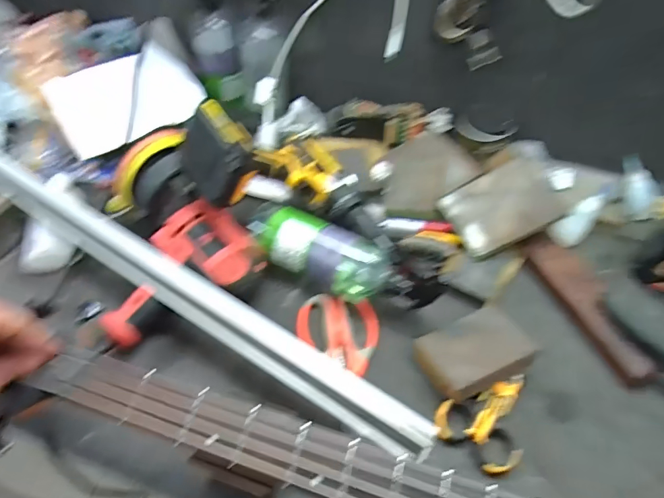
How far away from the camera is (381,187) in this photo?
0.59 m

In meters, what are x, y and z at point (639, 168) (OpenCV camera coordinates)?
(0.412, -0.108, 0.582)

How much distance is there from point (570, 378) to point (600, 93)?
1.224ft

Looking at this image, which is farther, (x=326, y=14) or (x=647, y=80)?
(x=326, y=14)

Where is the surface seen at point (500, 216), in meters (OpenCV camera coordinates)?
(0.204, -0.039, 0.521)

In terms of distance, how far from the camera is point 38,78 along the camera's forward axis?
0.62 m

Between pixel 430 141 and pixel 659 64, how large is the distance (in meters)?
0.28

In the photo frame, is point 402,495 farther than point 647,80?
No

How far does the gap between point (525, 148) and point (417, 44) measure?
219mm

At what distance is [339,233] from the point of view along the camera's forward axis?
48.6cm

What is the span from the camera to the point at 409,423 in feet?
1.25

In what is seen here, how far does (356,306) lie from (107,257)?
0.29 metres

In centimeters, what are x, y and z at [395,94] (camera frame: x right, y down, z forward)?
(9.9, -24.1, 66.8)

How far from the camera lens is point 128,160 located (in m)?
0.49

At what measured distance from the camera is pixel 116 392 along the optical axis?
32.2cm

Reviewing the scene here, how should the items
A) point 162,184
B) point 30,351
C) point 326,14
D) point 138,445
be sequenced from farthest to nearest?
1. point 326,14
2. point 162,184
3. point 138,445
4. point 30,351

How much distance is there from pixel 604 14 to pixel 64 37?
0.76 m

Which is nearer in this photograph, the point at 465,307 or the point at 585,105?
the point at 465,307

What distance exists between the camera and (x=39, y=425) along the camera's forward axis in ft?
1.29

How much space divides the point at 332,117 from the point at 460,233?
304 mm

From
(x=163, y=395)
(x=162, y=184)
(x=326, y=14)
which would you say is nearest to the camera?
(x=163, y=395)

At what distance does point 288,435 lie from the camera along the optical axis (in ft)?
1.03

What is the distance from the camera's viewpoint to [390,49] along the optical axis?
50.0 centimetres
